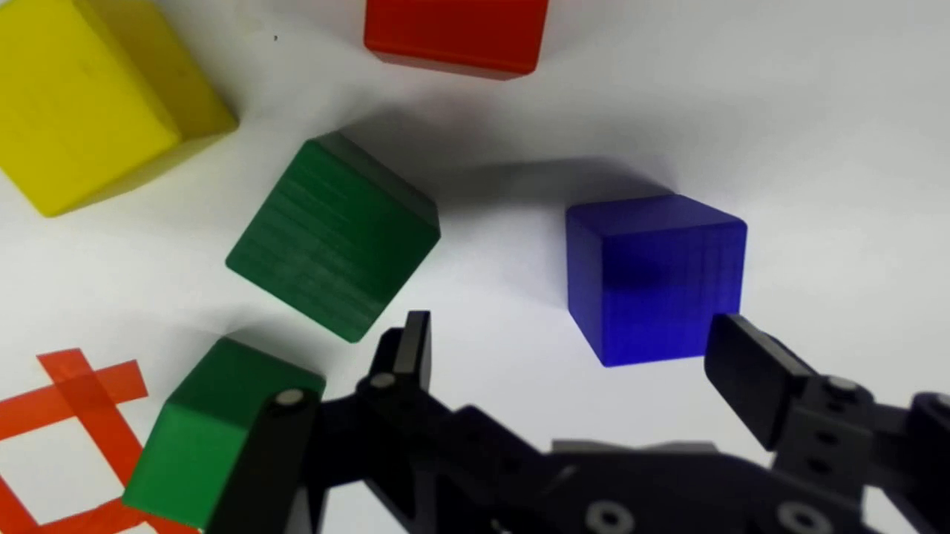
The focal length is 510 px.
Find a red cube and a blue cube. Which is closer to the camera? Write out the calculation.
Red cube: pixel (456, 30), depth ~ 14.2 cm
Blue cube: pixel (668, 289), depth ~ 17.3 cm
Depths: 14.2 < 17.3
Closer: red cube
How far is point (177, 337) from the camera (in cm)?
21.7
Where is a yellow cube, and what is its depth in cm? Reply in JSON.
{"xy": [75, 111], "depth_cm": 14.1}
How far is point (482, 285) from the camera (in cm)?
22.0
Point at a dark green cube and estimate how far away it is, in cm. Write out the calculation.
Location: (333, 237)
Endpoints: (271, 192), (404, 283)
Size in pixels = sqrt((404 - 271)**2 + (283 - 192)**2) = 161 px
Real size ~ 4.9 cm
Depth = focal length * real size / size in pixels = 510 * 4.9 / 161 = 15.5 cm
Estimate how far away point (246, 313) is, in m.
0.216
